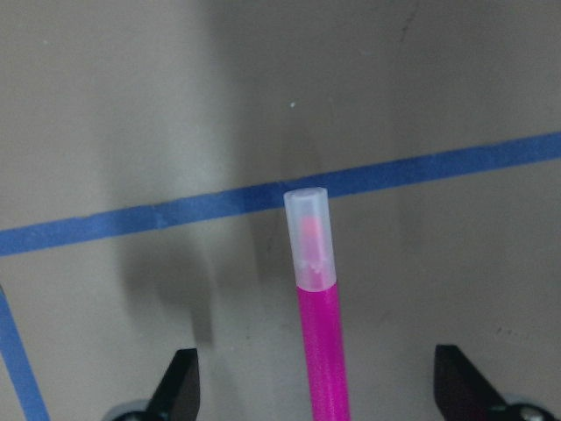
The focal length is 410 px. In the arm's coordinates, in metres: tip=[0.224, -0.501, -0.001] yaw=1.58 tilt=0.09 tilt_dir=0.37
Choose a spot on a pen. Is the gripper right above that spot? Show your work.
Pen: at (307, 205)
Going straight down, the gripper lands at: (313, 352)
Offset right in the image ≈ -0.002 m
Offset up in the image ≈ 0.061 m
Image right, in the arm's axes = (cos(yaw), sin(yaw)) = (cos(1.58), sin(1.58)) = (-0.009, 1.000)
Image up, in the arm's axes = (-sin(yaw), cos(yaw)) = (-1.000, -0.009)
Move = offset right × image right + offset up × image up = -0.002 × (-0.009, 1.000) + 0.061 × (-1.000, -0.009) = (-0.061, -0.003) m
Target = tip + move = (0.224, -0.501) + (-0.061, -0.003) = (0.163, -0.504) m
Length of the move = √((-0.061)² + (-0.003)²) = 0.061 m
Lined up (within 0.02 m)? 0.061 ≥ 0.02, so no
